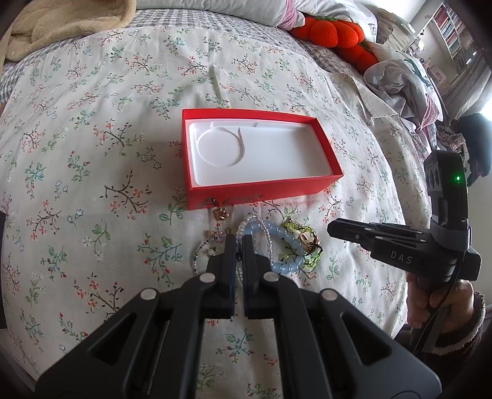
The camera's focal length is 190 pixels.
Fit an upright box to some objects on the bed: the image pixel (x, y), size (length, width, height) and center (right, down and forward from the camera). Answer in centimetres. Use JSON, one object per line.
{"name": "red box", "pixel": [215, 141], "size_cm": [18.4, 10.1, 5.2], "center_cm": [2.1, -5.0, 21.5]}

